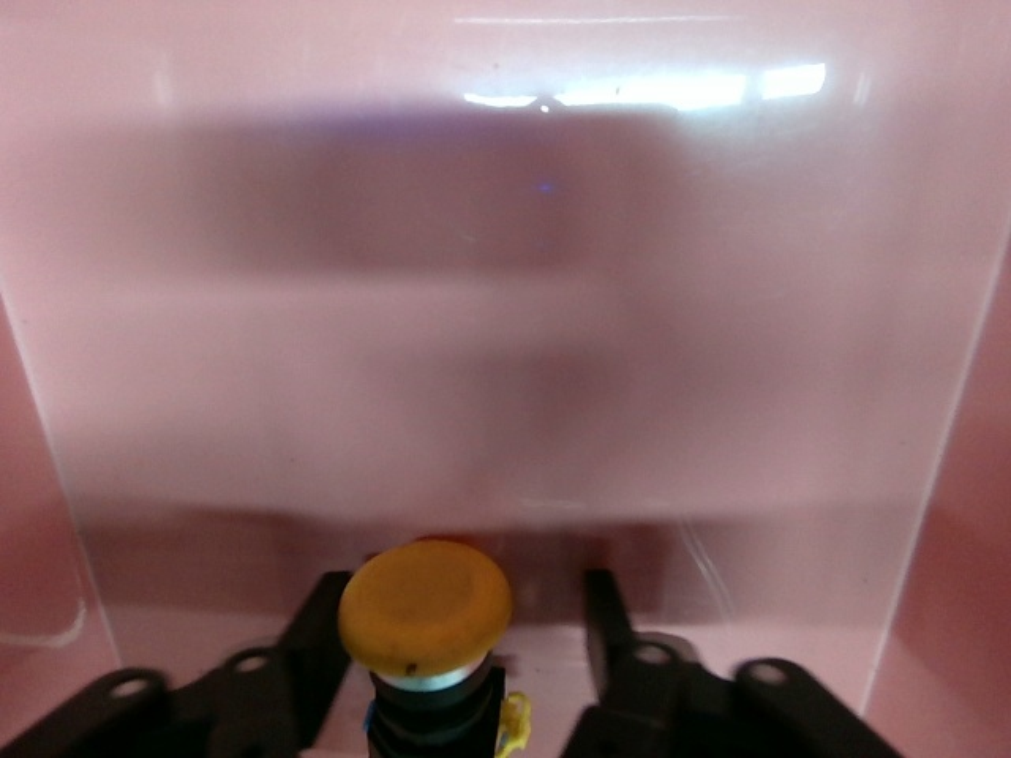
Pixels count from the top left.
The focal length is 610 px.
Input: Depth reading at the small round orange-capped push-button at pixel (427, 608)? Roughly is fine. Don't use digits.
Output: fourteen centimetres
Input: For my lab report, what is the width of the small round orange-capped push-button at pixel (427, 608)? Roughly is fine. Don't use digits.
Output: four centimetres
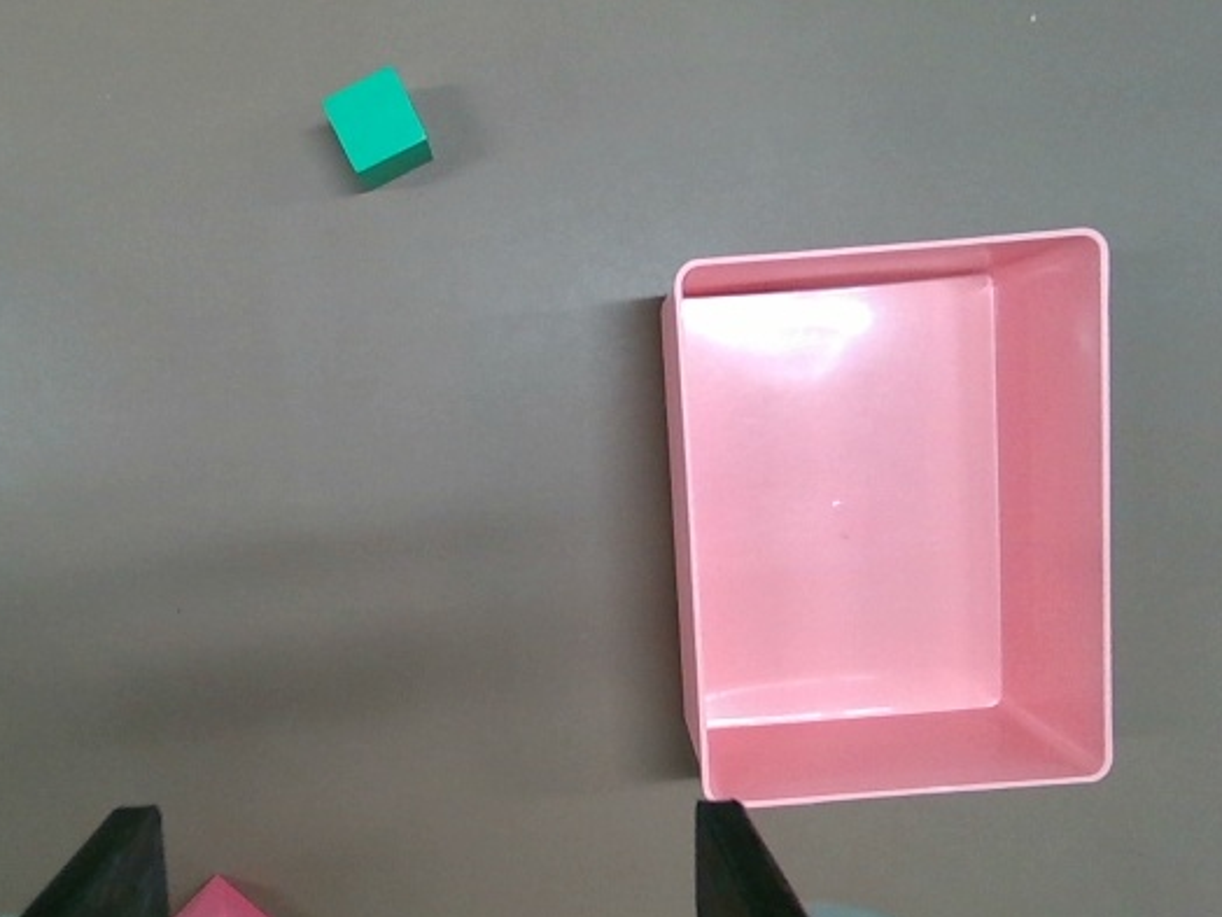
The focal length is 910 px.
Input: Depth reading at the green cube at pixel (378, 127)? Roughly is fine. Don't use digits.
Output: fifty-five centimetres
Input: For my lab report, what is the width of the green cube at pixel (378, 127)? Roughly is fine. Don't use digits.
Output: five centimetres
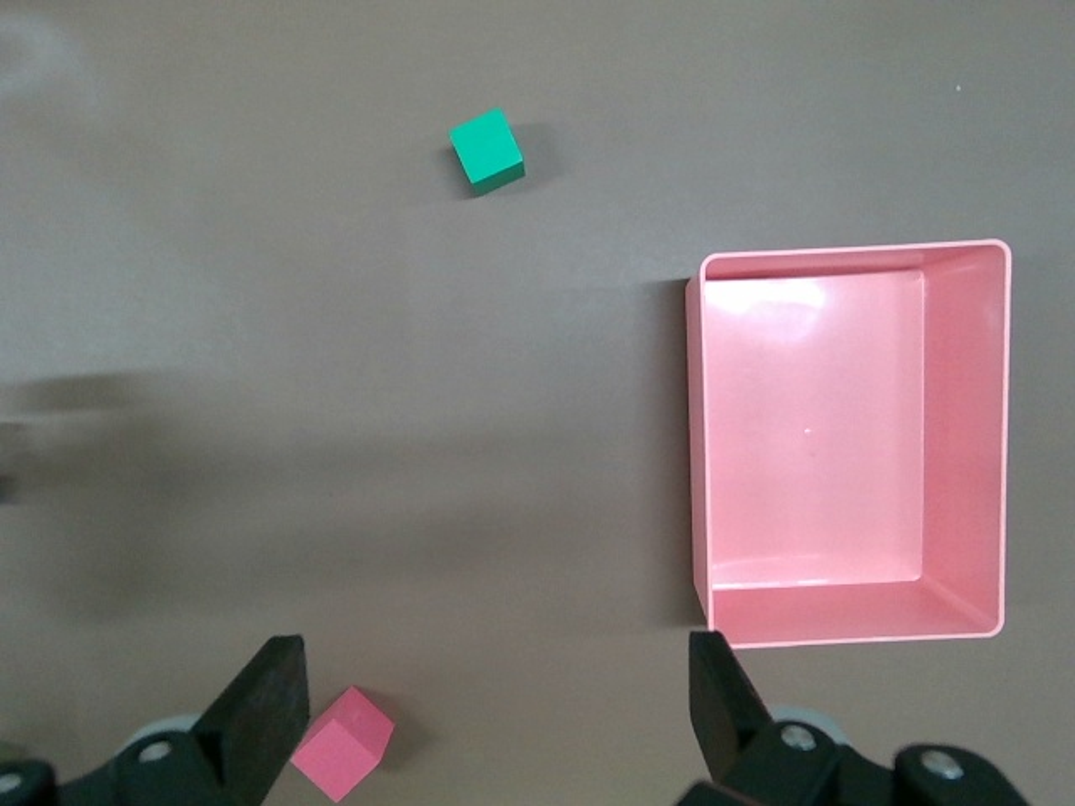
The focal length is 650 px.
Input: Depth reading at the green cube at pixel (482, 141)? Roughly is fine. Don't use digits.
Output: fifty-five centimetres
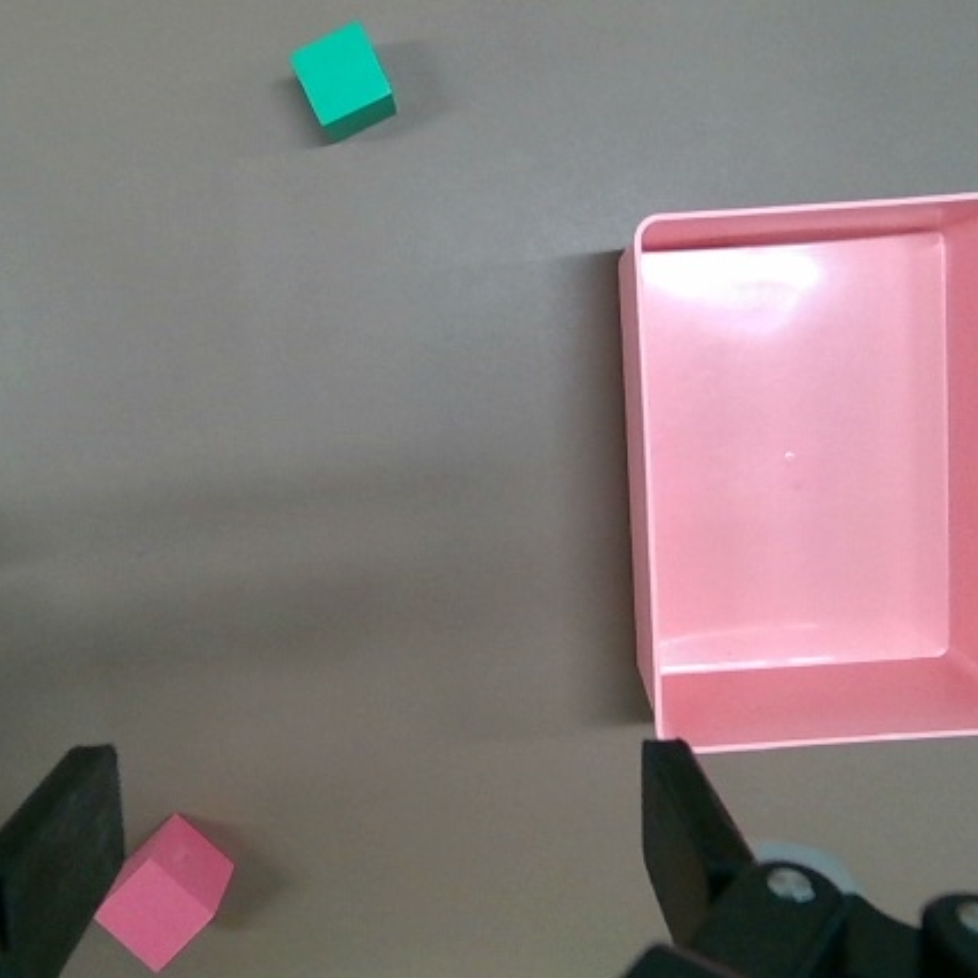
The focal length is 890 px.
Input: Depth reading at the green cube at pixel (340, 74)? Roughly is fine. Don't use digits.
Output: fifty-five centimetres
